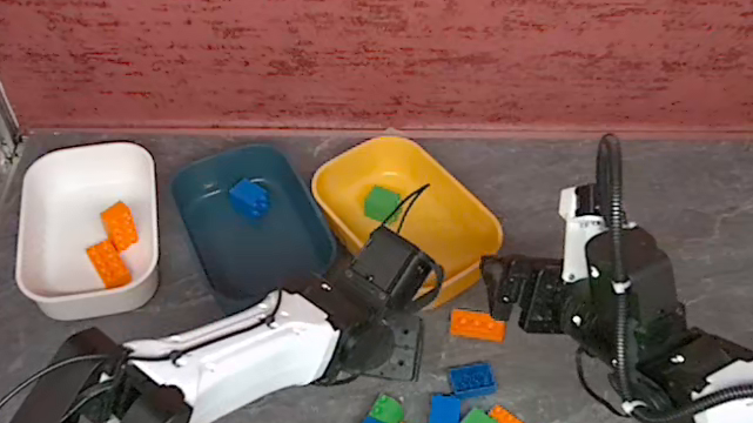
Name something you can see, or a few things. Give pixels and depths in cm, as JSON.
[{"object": "blue lego", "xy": [466, 380], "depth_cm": 97.5}, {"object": "blue lego", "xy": [443, 414], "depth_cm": 94.8}]
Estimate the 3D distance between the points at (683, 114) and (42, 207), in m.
0.911
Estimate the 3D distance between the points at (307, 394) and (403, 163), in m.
0.347
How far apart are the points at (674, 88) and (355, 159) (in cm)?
46.3
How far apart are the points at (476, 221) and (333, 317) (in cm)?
45.2
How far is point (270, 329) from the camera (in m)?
0.617
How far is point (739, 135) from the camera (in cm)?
125.4
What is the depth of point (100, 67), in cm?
118.5
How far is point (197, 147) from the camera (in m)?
1.226
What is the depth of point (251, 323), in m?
0.614
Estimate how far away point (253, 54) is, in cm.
115.9
